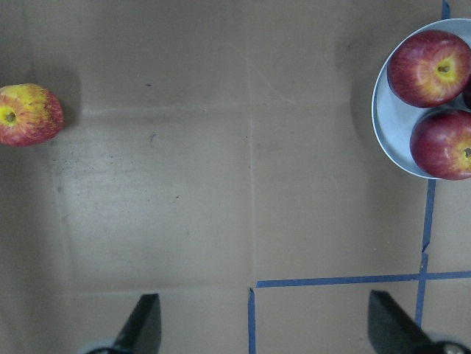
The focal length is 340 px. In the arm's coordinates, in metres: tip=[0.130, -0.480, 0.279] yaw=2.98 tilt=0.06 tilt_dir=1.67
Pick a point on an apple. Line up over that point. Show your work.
Apple: at (429, 68)
Going straight down, the gripper lands at: (244, 189)
Error right in the image ≈ 0.180 m
Error up in the image ≈ 0.131 m
Image right, in the arm's axes = (cos(yaw), sin(yaw)) = (cos(2.98), sin(2.98)) = (-0.987, 0.161)
Image up, in the arm's axes = (-sin(yaw), cos(yaw)) = (-0.161, -0.987)
Move = error right · image right + error up · image up = 0.180 · (-0.987, 0.161) + 0.131 · (-0.161, -0.987) = (-0.199, -0.100) m
Target = tip + move = (0.130, -0.480) + (-0.199, -0.100) = (-0.069, -0.580) m
Length of the move = √((-0.199)² + (-0.100)²) = 0.223 m
Lined up already (within 0.02 m)? 0.223 ≥ 0.02, so no
